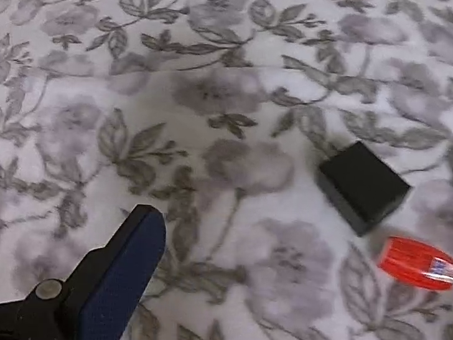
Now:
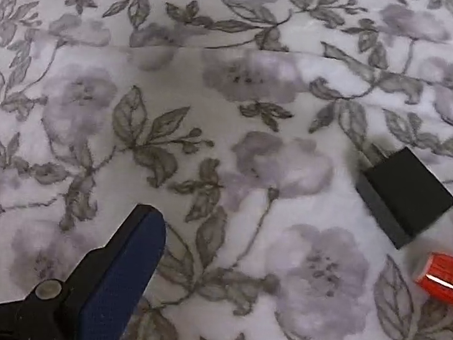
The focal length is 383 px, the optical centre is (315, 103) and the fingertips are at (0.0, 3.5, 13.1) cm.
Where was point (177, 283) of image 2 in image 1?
[157, 277]
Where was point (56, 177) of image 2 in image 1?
[51, 193]
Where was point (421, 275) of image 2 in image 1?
[382, 259]
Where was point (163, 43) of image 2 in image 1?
[140, 69]
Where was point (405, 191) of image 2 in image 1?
[362, 183]
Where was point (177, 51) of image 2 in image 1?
[151, 75]
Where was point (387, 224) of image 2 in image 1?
[347, 214]
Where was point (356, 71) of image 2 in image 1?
[313, 78]
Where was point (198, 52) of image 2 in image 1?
[170, 74]
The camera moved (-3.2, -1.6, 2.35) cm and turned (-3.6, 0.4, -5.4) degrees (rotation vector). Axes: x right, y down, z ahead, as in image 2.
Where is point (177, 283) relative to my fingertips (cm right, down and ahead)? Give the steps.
In image 1: (157, 277)
Lens distortion: large, but it mostly cancels out here
Without the rotation = (157, 277) rotated by (3.6, -0.4, 5.4) degrees = (144, 234)
Disparity in y = 234 - 283 = -49 px
Pixels from centre = 234 - 103 = 131 px
Depth = (focal length * move down - pixels from centre * move ahead) / disparity = (383 * (-1.6) - 131 * 2.35) / (-49) = (-612.8 - 307.85) / (-49) = -920.65 / (-49) = 18.8 cm
Right of the camera ~ -7.8 cm
Down from the camera ~ 10.1 cm
Offset = (right, down, depth) - fingertips = (-7.8, 10.1, 18.8) - (0.0, 3.5, 13.1) = (-7.8, 6.6, 5.7) cm
Is that point where the fingertips would close? no
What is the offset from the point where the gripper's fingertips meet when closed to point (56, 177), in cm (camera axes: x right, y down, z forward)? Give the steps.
In image 1: (51, 193)
Lens distortion: large, but it mostly cancels out here
Without the rotation = (51, 193) rotated by (3.6, -0.4, 5.4) degrees = (44, 143)
Disparity in y = 143 - 177 = -34 px
Pixels from centre = 143 - 103 = 40 px
Depth = (focal length * move down - pixels from centre * move ahead) / disparity = (383 * (-1.6) - 40 * 2.35) / (-34) = (-612.8 - 94) / (-34) = -706.8 / (-34) = 20.8 cm
Right of the camera ~ -17.1 cm
Down from the camera ~ 4.9 cm
Offset = (right, down, depth) - fingertips = (-17.1, 4.9, 20.8) - (0.0, 3.5, 13.1) = (-17.1, 1.4, 7.7) cm
Is that point where the fingertips would close? no
